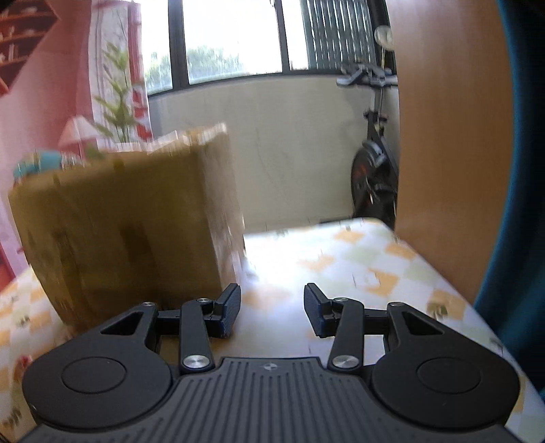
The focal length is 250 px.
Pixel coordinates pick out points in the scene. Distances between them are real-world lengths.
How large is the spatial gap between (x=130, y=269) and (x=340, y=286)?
0.914 feet

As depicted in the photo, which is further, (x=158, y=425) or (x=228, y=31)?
(x=228, y=31)

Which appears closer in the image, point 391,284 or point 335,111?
point 391,284

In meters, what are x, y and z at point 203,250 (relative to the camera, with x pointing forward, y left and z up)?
(0.230, 0.063, -0.025)

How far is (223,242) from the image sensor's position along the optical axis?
261mm

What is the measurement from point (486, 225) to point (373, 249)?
0.217 m

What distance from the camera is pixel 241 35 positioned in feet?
4.687

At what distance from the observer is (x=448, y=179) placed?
317 millimetres

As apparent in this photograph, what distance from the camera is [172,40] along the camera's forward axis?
54.58 inches

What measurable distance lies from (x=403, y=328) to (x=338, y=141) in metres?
1.698

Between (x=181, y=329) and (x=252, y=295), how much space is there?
29.3 cm

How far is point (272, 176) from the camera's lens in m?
1.682

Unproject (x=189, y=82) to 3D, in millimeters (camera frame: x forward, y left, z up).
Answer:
(1544, 575, 1010)

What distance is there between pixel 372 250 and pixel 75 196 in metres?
0.447

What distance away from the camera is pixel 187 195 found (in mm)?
206

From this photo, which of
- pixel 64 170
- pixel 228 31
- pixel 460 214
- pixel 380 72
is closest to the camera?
pixel 64 170

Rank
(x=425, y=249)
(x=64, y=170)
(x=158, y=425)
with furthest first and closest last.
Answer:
1. (x=425, y=249)
2. (x=64, y=170)
3. (x=158, y=425)

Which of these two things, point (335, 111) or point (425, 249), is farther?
point (335, 111)

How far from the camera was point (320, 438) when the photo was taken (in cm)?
3.2

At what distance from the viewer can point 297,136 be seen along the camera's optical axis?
1585mm

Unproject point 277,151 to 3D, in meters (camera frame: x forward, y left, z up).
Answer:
(1.617, -0.046, 0.476)

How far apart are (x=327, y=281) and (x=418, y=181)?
0.838 ft

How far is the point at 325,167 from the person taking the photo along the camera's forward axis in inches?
65.87
